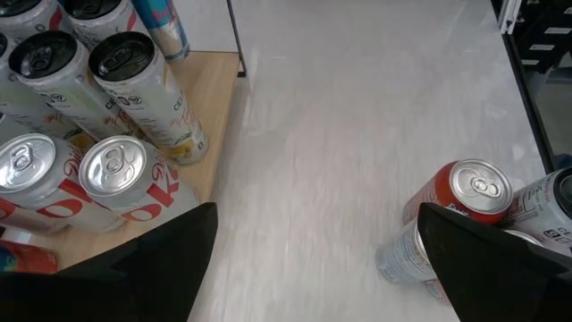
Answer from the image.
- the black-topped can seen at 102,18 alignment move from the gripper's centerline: 0.180 m to the left / 0.091 m up.
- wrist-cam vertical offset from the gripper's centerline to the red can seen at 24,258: 0.121 m down.
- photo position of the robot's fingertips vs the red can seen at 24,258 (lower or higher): Higher.
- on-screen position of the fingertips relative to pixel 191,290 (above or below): Above.
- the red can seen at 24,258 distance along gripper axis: 0.126 m.
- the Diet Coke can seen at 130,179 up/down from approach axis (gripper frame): 0.032 m down.
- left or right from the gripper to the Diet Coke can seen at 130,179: Left.
